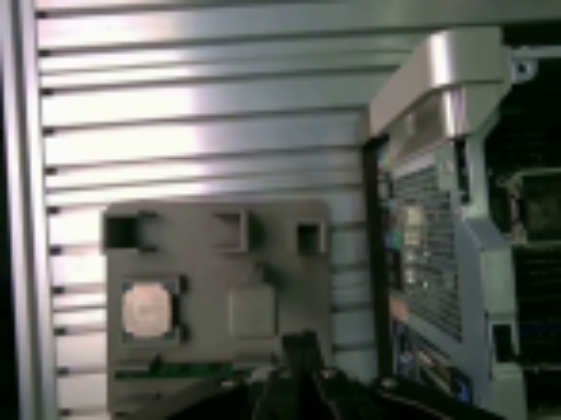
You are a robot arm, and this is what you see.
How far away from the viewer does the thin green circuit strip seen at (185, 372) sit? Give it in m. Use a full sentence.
The scene depth at the thin green circuit strip seen at (185, 372) is 0.318 m.
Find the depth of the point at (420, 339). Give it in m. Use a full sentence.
The distance from the camera to the point at (420, 339) is 0.306 m.
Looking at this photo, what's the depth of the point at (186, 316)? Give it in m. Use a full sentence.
From where the picture was taken, the point at (186, 316) is about 0.336 m away.
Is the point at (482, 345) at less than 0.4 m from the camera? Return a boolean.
true
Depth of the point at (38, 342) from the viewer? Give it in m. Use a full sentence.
The point at (38, 342) sits 0.338 m from the camera.
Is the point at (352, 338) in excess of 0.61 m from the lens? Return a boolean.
false
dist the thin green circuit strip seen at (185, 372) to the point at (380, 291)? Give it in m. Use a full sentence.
Measured point to point, the thin green circuit strip seen at (185, 372) and the point at (380, 291) are 0.196 m apart.
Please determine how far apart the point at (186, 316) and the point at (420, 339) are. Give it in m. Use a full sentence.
The point at (420, 339) lies at a distance from the point at (186, 316) of about 0.217 m.
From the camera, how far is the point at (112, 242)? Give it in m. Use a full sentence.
The image puts the point at (112, 242) at a depth of 0.307 m.
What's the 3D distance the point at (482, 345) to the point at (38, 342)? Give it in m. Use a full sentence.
The point at (482, 345) and the point at (38, 342) sit about 0.383 m from each other.
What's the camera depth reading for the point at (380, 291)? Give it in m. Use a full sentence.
The point at (380, 291) sits 0.331 m from the camera.
